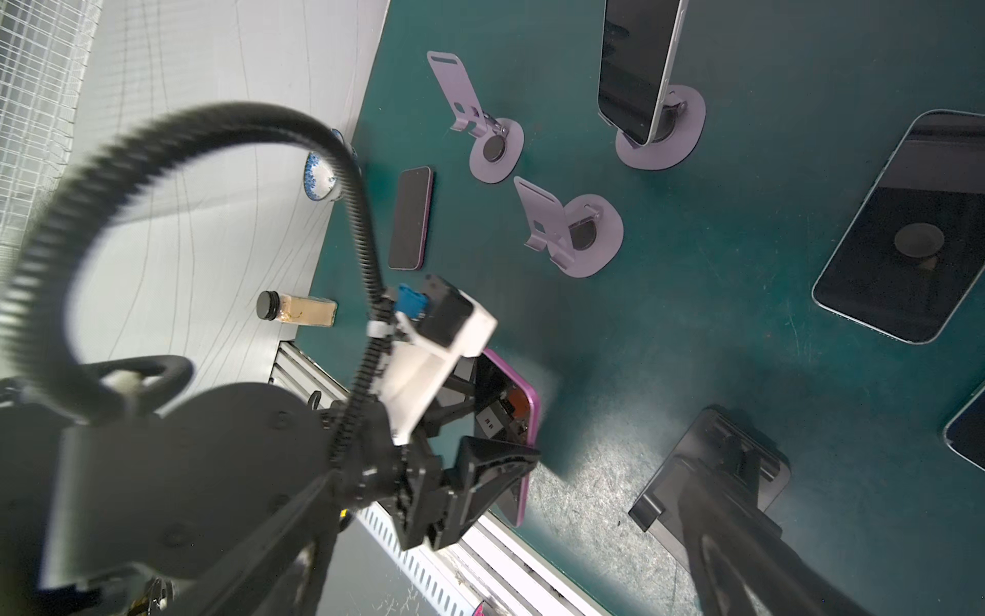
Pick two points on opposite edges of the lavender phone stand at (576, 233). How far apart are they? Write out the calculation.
Actual size ≈ 10.3 cm
Opposite edges: (528, 222), (621, 244)
Size in pixels = √((621 - 528)² + (244 - 222)²) = 96 px
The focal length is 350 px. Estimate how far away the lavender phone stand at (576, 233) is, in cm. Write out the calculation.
Distance from the camera = focal length · actual size / size in pixels = 350 · 10.3 / 96 = 37.6 cm
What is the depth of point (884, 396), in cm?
24.4
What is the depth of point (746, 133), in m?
0.315
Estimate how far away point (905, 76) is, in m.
0.263
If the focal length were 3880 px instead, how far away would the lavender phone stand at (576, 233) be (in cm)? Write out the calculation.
Distance from the camera = focal length · actual size / size in pixels = 3880 · 10.3 / 96 = 416.3 cm
